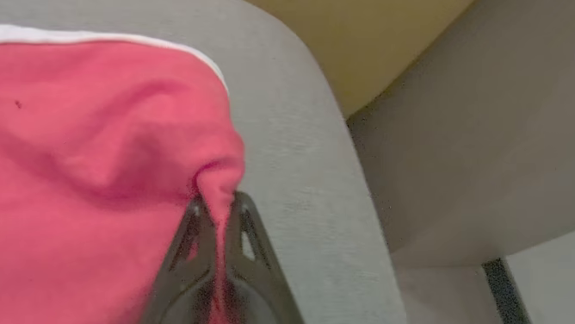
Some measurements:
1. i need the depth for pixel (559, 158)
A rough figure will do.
0.44 meters from the camera.
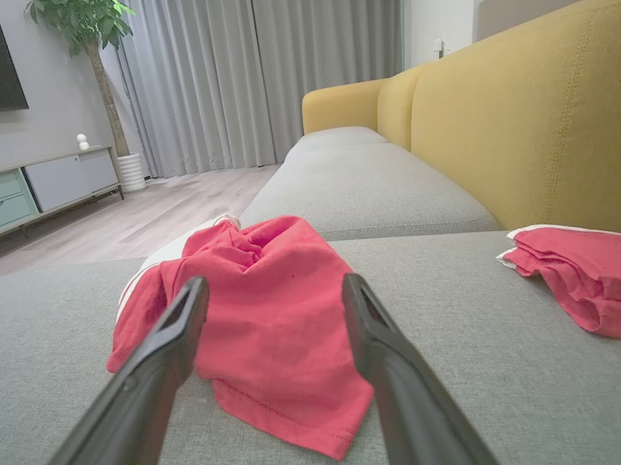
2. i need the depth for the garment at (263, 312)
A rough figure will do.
0.22 meters from the camera.
